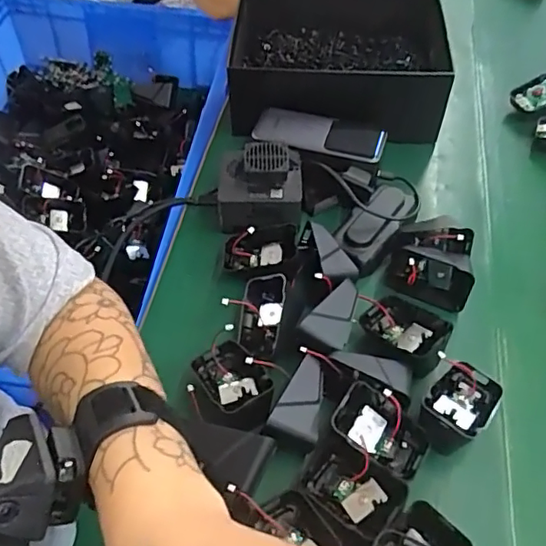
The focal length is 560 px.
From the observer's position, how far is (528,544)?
380 mm

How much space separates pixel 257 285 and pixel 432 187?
239 millimetres

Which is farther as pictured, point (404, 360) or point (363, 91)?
point (363, 91)

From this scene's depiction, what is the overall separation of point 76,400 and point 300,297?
233mm

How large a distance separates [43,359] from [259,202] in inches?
9.81

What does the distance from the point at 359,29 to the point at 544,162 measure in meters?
0.275

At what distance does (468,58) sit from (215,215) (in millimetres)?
418

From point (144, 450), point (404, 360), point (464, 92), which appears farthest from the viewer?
point (464, 92)

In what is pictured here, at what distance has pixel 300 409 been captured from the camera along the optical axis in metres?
0.395

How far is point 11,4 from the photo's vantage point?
35.65 inches

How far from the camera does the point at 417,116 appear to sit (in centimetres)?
60.8

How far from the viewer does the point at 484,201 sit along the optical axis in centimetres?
59.3

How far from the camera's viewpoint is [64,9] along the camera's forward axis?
906 mm

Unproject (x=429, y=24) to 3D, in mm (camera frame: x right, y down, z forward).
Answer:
(182, -289, 658)

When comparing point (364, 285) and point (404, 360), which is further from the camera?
point (364, 285)

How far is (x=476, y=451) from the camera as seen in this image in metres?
0.410

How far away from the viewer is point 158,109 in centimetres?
88.9

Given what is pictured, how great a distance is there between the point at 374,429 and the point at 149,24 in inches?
29.92

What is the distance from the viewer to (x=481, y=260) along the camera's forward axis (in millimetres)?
536

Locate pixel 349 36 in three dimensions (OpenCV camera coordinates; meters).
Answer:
(0.097, -0.298, 0.715)

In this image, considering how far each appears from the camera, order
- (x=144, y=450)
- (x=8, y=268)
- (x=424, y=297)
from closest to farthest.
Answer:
1. (x=144, y=450)
2. (x=8, y=268)
3. (x=424, y=297)

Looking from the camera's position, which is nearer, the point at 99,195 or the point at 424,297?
the point at 424,297

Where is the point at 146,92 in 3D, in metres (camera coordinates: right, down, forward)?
(-0.197, -0.281, 0.883)
